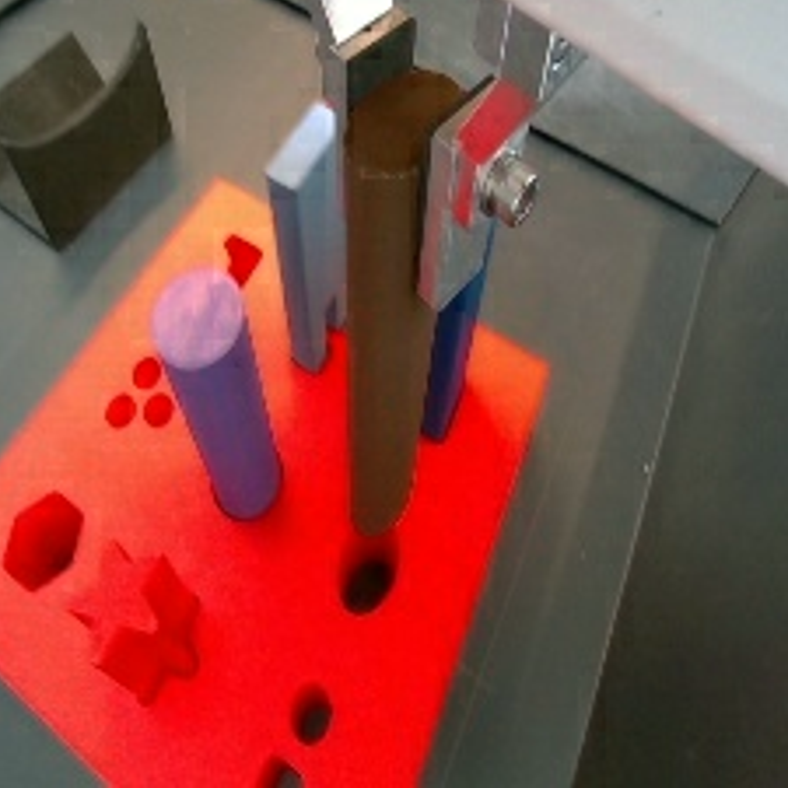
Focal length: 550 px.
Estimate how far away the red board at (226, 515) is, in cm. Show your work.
Physical size ≈ 22.8 cm
Edge pixels: (39, 409), (460, 647)
Apparent size = √((460 - 39)² + (647 - 409)²) = 484 px
Depth = focal length × physical size / apparent size = 550 × 22.8 / 484 = 25.9 cm
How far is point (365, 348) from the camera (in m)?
0.157
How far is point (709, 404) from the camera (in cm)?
31.1
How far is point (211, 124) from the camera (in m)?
0.462
